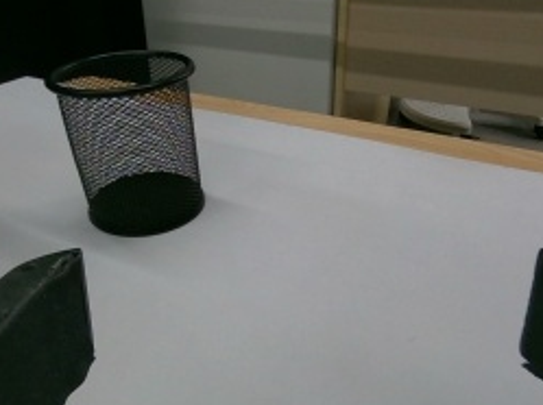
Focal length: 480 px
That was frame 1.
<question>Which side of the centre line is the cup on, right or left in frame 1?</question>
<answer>Left</answer>
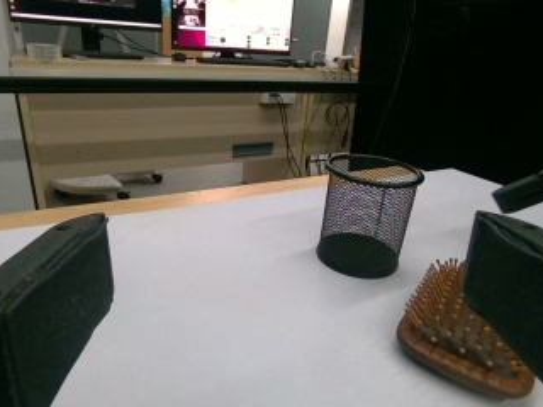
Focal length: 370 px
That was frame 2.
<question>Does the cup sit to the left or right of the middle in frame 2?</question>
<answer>Right</answer>
